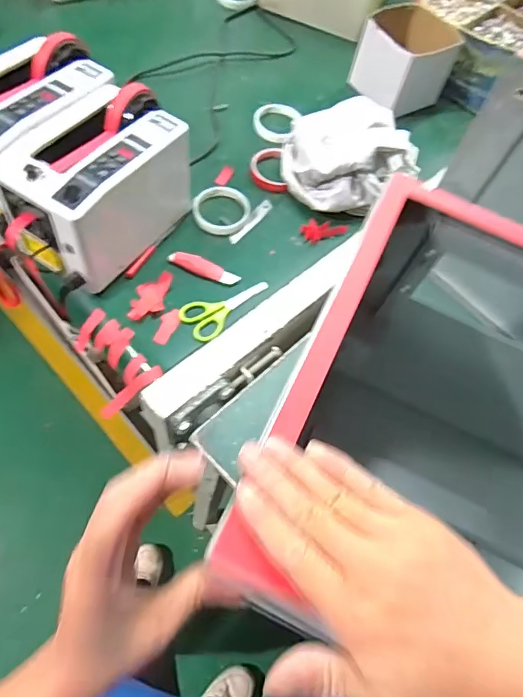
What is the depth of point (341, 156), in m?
0.704
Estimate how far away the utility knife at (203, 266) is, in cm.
67.3
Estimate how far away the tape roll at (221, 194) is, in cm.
72.2
